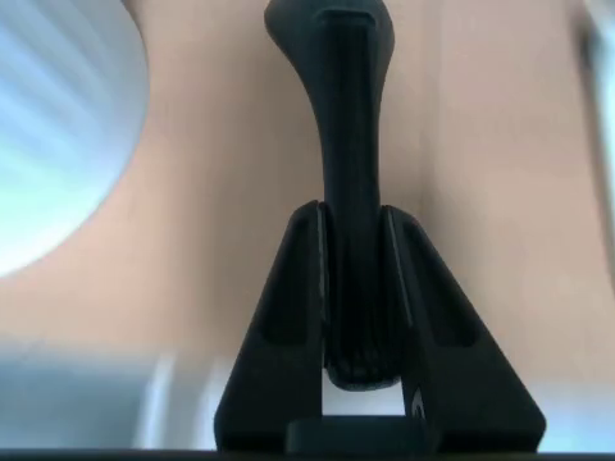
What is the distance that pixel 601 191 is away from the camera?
0.555 feet

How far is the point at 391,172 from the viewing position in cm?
18.3

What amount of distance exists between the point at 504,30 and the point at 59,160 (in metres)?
0.211

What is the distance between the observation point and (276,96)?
0.652ft

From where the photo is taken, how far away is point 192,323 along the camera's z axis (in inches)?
6.94

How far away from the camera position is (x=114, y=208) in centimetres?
19.2

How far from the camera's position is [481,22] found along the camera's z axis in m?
0.200

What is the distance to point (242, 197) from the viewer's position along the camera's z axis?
187mm

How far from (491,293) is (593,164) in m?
0.072

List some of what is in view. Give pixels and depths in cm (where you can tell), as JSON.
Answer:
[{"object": "holder", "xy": [3, 141], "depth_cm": 15.7}, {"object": "black utensil", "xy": [344, 77]}]

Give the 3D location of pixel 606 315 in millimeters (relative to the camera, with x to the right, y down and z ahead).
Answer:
(118, 34, 160)

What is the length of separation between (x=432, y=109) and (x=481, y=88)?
25 mm

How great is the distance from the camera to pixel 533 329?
0.163m

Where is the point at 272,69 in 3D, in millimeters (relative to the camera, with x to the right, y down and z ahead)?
(-17, -78, 203)

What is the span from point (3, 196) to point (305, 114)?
0.128 metres
